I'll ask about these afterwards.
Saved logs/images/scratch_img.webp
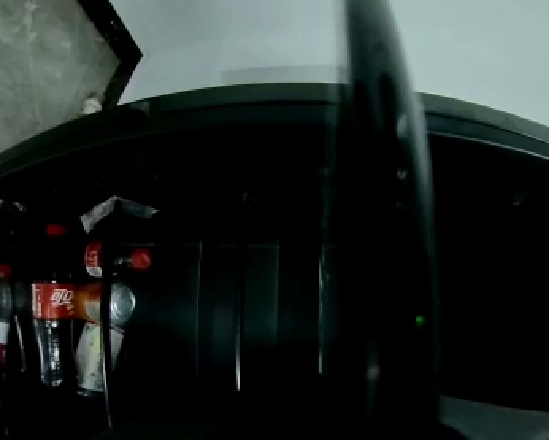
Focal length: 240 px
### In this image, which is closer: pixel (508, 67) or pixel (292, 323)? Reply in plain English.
In the comparison between pixel (508, 67) and pixel (292, 323), the closer to the camera is pixel (292, 323).

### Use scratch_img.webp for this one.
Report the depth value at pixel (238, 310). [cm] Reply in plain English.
The range from the camera to pixel (238, 310) is 39.0cm.

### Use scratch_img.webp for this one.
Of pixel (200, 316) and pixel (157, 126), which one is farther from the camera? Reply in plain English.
Checking pixel (157, 126) against pixel (200, 316), the farther from the camera turns out to be pixel (200, 316).

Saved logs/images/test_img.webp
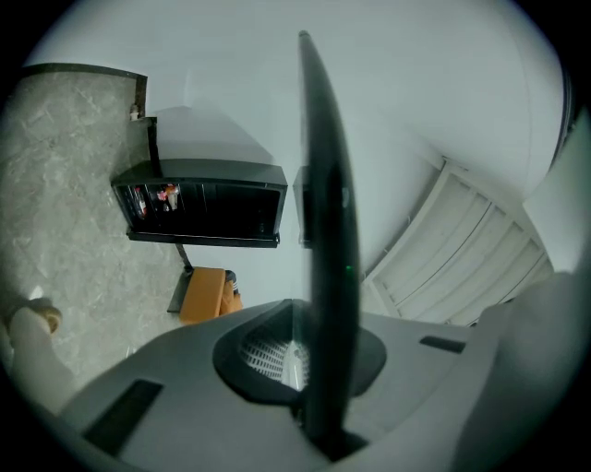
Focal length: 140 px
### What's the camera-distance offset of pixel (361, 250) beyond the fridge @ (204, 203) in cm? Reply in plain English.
With the fridge @ (204, 203) set to zero depth, pixel (361, 250) sits at 81.0cm.

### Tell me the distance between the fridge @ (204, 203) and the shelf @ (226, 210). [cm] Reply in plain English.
The distance of the fridge @ (204, 203) from the shelf @ (226, 210) is about 17.4cm.

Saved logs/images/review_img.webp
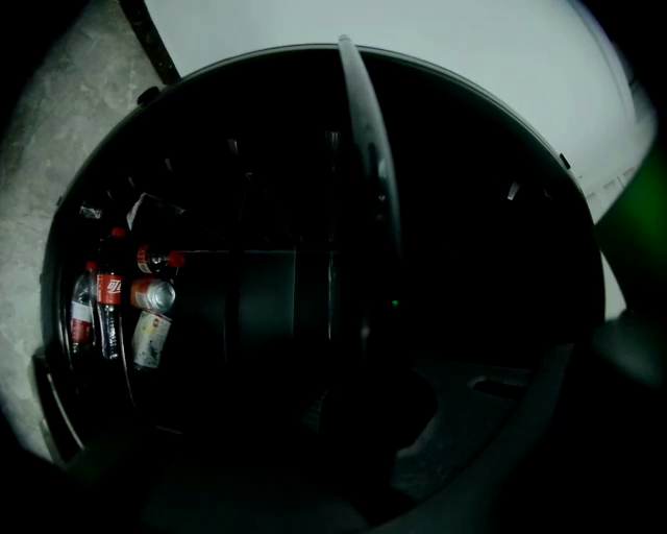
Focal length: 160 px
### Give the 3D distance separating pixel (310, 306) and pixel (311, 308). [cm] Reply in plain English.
A straight line from pixel (310, 306) to pixel (311, 308) would be 0.4cm long.

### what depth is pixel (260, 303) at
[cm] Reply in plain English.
Measured from the camera, pixel (260, 303) is 29.0cm away.

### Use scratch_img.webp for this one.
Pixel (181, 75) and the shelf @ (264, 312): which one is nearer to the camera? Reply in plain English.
Out of pixel (181, 75) and the shelf @ (264, 312), closest to the camera is the shelf @ (264, 312).

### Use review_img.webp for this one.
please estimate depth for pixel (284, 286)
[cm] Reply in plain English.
The distance from the camera to pixel (284, 286) is 29.9cm.

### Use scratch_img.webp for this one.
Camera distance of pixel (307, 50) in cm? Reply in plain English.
Looking through the camera, pixel (307, 50) is about 59.3cm away.

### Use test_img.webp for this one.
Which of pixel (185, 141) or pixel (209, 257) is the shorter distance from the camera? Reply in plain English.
Between pixel (185, 141) and pixel (209, 257), the one more in the foreground is pixel (185, 141).

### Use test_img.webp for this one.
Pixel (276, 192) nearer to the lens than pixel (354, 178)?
yep

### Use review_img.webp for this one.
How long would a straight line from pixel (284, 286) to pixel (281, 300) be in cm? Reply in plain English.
The vector from pixel (284, 286) to pixel (281, 300) has a length of 2.9cm.

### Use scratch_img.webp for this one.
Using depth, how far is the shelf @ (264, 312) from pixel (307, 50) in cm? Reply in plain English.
From the shelf @ (264, 312) to pixel (307, 50) it is 65.2cm.

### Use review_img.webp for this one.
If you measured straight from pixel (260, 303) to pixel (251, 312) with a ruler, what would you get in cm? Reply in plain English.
Between pixel (260, 303) and pixel (251, 312), the distance is 2.6cm.

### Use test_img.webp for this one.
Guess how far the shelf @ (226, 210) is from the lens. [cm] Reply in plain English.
From where the picture was taken, the shelf @ (226, 210) is about 92.9cm away.

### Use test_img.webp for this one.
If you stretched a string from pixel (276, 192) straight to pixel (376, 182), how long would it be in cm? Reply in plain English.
The distance of pixel (276, 192) from pixel (376, 182) is about 95.0cm.

